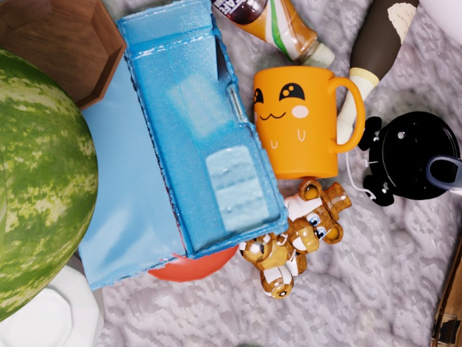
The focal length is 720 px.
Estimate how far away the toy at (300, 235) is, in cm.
66.4
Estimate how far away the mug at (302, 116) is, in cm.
66.2
